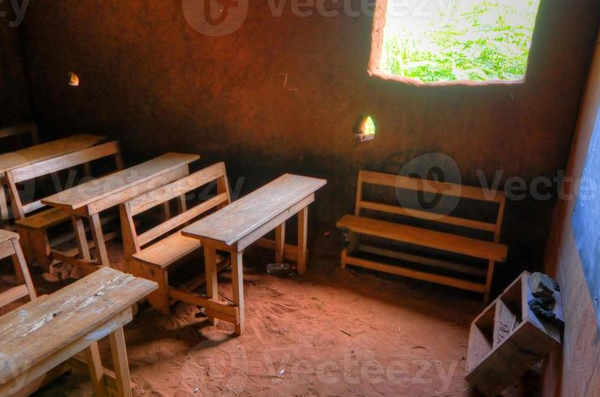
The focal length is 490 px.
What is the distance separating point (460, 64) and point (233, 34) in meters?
4.29

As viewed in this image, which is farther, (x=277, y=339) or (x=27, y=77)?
(x=27, y=77)

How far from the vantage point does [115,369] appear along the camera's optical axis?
2.92 meters

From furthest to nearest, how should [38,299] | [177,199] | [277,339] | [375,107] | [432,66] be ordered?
1. [432,66]
2. [177,199]
3. [375,107]
4. [277,339]
5. [38,299]

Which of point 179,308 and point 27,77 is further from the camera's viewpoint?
point 27,77

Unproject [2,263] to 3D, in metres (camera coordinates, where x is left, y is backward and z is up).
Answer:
(3.29, -5.15, -0.72)

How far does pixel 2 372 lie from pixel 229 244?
172 centimetres

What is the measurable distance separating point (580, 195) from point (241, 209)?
2.57 metres

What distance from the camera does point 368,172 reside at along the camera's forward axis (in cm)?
508

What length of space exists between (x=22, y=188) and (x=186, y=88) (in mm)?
2822

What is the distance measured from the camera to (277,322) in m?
4.30

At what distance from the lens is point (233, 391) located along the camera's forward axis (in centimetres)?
344

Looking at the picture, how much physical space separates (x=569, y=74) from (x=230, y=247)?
10.5 ft

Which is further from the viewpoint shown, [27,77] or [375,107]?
[27,77]

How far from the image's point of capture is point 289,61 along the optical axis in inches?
206

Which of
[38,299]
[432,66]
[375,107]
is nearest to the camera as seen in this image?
[38,299]

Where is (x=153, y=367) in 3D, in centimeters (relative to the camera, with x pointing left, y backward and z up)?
(114, -364, -131)

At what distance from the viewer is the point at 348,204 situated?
543 centimetres

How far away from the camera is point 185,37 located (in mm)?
5662

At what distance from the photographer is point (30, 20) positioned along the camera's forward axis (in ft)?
21.6

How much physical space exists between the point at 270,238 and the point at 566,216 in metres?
2.92

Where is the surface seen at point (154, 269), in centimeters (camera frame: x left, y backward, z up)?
(127, -410, -62)

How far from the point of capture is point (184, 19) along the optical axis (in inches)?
221
